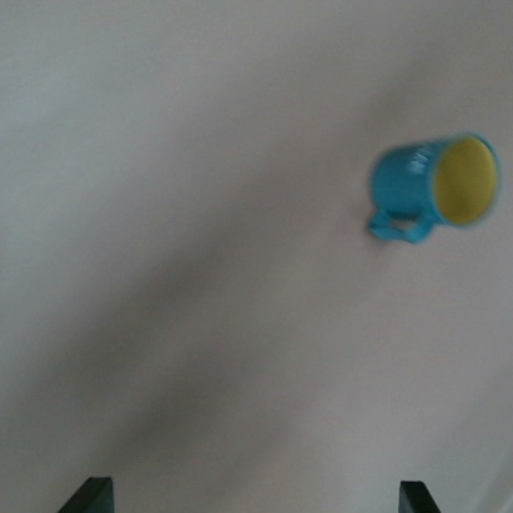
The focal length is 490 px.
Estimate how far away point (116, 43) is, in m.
0.362
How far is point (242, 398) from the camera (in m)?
0.468
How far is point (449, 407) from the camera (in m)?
0.592
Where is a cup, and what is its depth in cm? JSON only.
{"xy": [407, 190], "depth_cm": 42.8}
